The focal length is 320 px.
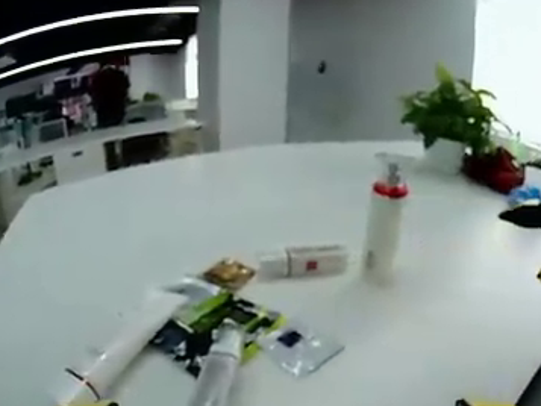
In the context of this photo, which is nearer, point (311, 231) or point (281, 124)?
point (311, 231)

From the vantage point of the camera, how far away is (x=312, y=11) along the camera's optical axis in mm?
3177

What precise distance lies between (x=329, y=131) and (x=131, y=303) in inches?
128.48

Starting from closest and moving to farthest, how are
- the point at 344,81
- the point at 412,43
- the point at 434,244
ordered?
the point at 434,244 → the point at 412,43 → the point at 344,81

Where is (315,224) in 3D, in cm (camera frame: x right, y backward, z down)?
(8.1, -56.8, 3.8)

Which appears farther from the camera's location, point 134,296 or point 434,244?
point 434,244

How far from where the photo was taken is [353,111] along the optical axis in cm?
305.7

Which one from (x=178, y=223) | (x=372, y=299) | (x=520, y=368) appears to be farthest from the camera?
(x=178, y=223)

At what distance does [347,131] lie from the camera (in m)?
3.191

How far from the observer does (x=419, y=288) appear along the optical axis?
38.0 centimetres

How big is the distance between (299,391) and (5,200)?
3372mm

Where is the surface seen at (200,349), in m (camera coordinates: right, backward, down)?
(-0.069, -0.283, 0.139)

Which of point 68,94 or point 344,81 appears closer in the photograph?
point 344,81

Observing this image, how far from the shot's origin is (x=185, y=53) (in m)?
5.661

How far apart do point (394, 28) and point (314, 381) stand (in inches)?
118.49

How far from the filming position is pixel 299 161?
1050 mm

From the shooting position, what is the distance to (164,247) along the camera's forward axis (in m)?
0.493

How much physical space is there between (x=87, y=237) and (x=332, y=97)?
122.23 inches

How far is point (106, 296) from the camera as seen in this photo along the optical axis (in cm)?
36.8

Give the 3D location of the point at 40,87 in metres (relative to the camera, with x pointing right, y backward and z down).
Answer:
(-3.825, -4.168, -2.201)

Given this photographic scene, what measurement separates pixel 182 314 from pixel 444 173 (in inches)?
39.14

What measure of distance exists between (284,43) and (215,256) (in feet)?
9.261

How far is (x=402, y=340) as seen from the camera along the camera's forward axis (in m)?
0.293
